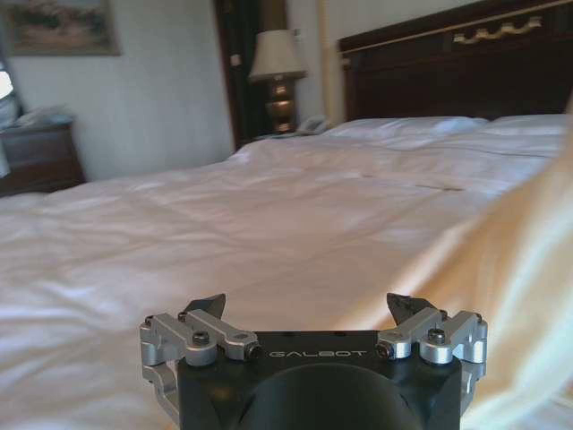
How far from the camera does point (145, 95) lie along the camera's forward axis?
3319mm

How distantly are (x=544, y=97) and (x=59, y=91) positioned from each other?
3362 millimetres

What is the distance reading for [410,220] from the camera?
71.3 centimetres

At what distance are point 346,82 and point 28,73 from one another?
247.7 centimetres

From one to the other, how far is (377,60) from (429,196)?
5.303 ft

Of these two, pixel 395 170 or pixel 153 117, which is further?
pixel 153 117

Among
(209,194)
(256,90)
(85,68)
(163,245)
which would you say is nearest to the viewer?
(163,245)

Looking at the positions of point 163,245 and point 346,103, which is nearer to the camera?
point 163,245

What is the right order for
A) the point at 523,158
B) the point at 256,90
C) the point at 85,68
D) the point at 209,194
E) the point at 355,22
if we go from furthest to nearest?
the point at 256,90 > the point at 85,68 > the point at 355,22 > the point at 209,194 > the point at 523,158

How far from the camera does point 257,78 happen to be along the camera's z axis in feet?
8.513

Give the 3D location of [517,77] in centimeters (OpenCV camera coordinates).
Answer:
(105.5, -65.3, 160.6)

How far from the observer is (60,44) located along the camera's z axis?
112.00 inches

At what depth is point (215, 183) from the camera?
4.119 ft

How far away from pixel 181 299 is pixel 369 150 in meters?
0.899

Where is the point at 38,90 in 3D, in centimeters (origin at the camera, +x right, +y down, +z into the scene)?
(-200.8, -104.4, 281.4)

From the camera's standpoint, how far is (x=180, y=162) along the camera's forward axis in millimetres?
3639

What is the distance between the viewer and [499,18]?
1.594 metres

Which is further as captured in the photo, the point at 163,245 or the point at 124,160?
the point at 124,160

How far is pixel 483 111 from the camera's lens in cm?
176.6

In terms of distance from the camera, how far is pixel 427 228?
671 mm

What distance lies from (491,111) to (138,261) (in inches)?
70.51

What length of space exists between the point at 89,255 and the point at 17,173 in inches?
93.60

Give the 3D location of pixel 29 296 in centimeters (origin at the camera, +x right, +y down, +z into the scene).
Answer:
(-40.0, 12.0, 54.2)
